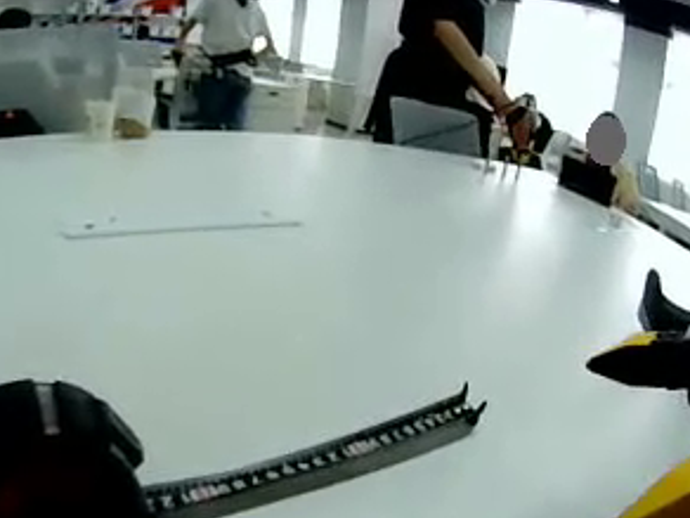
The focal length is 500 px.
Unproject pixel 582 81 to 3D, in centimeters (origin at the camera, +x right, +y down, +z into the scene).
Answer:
(281.3, -200.4, 497.8)

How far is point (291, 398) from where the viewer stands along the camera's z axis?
328mm

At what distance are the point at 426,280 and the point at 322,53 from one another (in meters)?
6.17

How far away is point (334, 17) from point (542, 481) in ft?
21.57

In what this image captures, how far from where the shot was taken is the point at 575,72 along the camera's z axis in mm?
5035

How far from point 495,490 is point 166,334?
0.869 feet

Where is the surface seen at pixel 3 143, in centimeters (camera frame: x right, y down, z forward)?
(-66.6, -26.2, 82.3)

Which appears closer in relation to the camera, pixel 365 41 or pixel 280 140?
pixel 280 140

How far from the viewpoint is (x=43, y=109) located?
38.18 inches

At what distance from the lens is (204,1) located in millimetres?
2759

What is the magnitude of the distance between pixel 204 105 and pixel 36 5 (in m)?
4.17

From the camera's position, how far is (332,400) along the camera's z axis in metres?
0.34

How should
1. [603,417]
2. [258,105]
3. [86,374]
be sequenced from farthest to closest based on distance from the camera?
1. [258,105]
2. [603,417]
3. [86,374]

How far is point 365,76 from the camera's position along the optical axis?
5927 mm

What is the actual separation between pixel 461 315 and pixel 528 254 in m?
0.34

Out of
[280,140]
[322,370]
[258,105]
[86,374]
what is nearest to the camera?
[86,374]

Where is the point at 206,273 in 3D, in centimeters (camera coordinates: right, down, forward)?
(-13.2, 1.3, 46.6)

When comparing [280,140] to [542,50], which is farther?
[542,50]

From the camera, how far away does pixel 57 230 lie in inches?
19.19

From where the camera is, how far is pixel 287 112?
3675 millimetres

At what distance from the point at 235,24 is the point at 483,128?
1770 mm

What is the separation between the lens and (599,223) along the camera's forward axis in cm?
127.8

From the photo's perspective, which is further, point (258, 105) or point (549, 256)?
point (258, 105)
